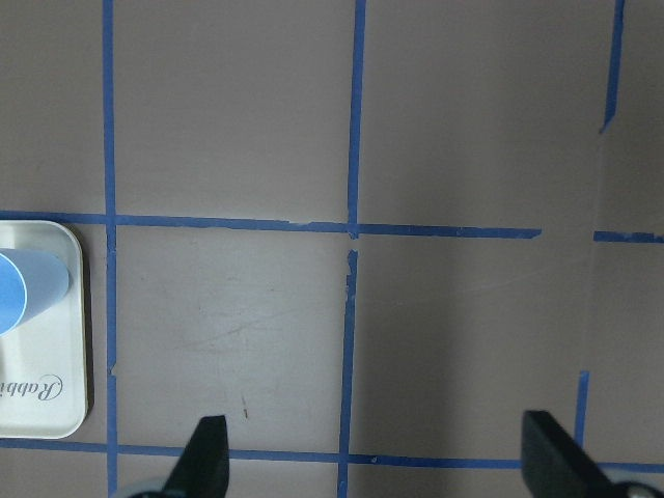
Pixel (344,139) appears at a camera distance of 18 inches.
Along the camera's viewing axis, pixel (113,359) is 19 inches out.
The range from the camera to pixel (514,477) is 20 inches.
